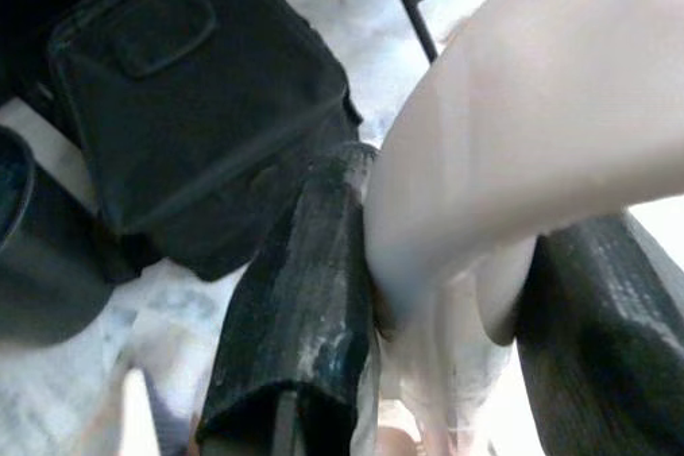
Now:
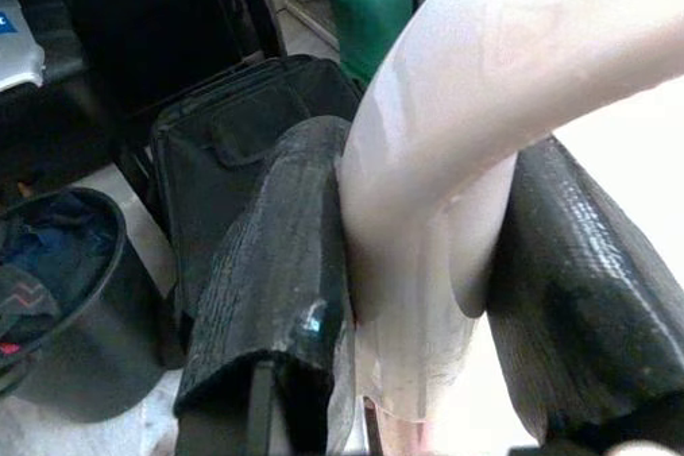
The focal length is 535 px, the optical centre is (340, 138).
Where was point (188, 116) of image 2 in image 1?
[85, 30]
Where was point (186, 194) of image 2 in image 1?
[96, 113]
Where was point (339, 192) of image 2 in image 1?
on the gripper
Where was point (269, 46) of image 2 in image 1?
out of view
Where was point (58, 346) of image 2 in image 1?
out of view
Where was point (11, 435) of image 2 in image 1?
out of view
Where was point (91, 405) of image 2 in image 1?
[46, 329]
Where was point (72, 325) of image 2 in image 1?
out of view
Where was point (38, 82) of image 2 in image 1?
out of view
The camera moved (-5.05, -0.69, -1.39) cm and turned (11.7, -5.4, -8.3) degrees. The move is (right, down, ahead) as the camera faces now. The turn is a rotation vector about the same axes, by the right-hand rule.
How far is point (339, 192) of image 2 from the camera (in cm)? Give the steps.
Match in image 1: it moves with the camera, so can't triangulate
Depth ≈ 6.5 cm
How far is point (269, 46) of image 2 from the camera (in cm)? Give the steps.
Match in image 1: out of view, so can't triangulate
Depth ≈ 107.7 cm
